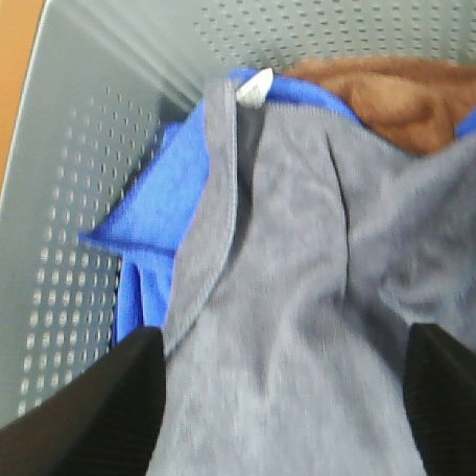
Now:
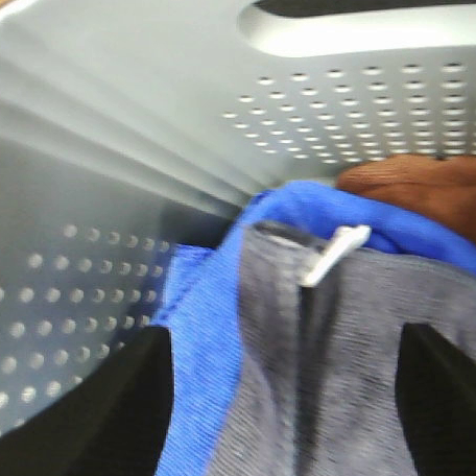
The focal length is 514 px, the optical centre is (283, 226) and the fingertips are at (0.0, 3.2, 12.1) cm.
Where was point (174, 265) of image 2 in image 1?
[165, 136]
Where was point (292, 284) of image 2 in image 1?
[232, 102]
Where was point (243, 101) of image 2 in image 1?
[204, 13]
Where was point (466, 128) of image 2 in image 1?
[335, 38]
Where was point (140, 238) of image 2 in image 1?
[144, 111]
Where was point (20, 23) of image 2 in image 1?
out of view
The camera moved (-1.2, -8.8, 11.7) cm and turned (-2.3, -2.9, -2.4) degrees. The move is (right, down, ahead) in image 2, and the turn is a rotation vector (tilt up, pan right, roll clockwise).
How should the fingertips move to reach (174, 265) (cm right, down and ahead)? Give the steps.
In image 1: (165, 136)
Lens distortion: small
Corrected for the turn = (165, 136) rotated by (2.3, 2.9, 2.4) degrees = (196, 111)
Parallax in y = 111 - 265 = -154 px
Pixels from centre = 111 - 226 = -115 px
Depth = (focal length · move down - pixels from centre · move ahead) / parallax = (514 · (-8.8) - (-115) · 11.7) / (-154) = (-4523.2 - (-1345.5)) / (-154) = -3177.7 / (-154) = 20.6 cm
Right of the camera = (x - centre x) · depth / focal length = (174 - 283) · 20.6 / 514 = -4.4 cm
Down from the camera = (y - centre y) · depth / focal length = (265 - 226) · 20.6 / 514 = 1.6 cm
Offset = (right, down, depth) - fingertips = (-4.4, 1.6, 20.6) - (0.0, 3.2, 12.1) = (-4.4, -1.6, 8.5) cm
Between the fingers? no
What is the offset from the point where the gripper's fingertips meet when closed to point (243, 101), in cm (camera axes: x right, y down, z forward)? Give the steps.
In image 1: (204, 13)
Lens distortion: small
Corrected for the turn = (204, 13) rotated by (2.3, 2.9, 2.4) degrees = (239, -13)
Parallax in y = -13 - 101 = -114 px
Pixels from centre = -13 - 226 = -239 px
Depth = (focal length · move down - pixels from centre · move ahead) / parallax = (514 · (-8.8) - (-239) · 11.7) / (-114) = (-4523.2 - (-2796.3)) / (-114) = -1726.9 / (-114) = 15.1 cm
Right of the camera = (x - centre x) · depth / focal length = (243 - 283) · 15.1 / 514 = -1.2 cm
Down from the camera = (y - centre y) · depth / focal length = (101 - 226) · 15.1 / 514 = -3.7 cm
Offset = (right, down, depth) - fingertips = (-1.2, -3.7, 15.1) - (0.0, 3.2, 12.1) = (-1.2, -6.9, 3.0) cm
Between the fingers? no
